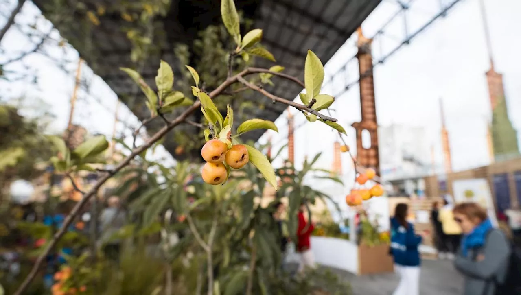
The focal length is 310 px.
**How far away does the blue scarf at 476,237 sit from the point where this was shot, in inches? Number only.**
102.0

